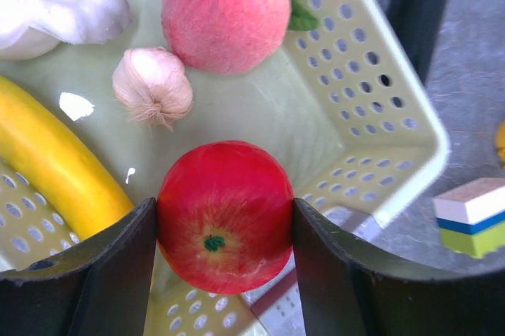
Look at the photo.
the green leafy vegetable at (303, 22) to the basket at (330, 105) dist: 67mm.
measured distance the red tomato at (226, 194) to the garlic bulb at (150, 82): 81mm.
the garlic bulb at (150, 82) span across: 48mm.
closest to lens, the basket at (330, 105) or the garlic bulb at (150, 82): The garlic bulb.
